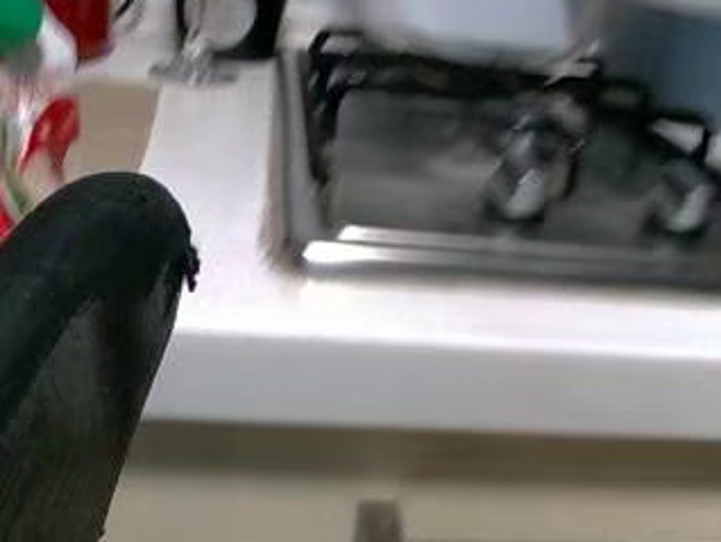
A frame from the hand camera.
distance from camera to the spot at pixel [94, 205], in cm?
The spot at pixel [94, 205] sits about 8.7 cm away.
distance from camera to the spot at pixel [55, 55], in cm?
The spot at pixel [55, 55] sits about 34.5 cm away.
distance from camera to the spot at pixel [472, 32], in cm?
The spot at pixel [472, 32] sits about 59.7 cm away.
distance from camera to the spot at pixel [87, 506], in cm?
The spot at pixel [87, 506] sits about 8.0 cm away.
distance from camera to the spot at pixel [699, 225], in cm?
The spot at pixel [699, 225] sits about 40.4 cm away.
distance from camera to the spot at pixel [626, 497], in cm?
The spot at pixel [626, 497] sits about 37.2 cm away.
